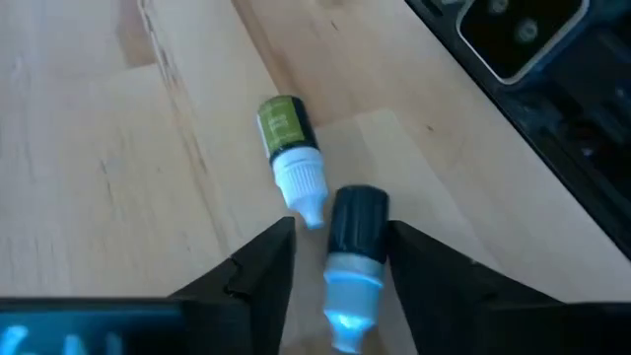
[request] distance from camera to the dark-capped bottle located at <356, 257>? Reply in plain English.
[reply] Around 95 mm.
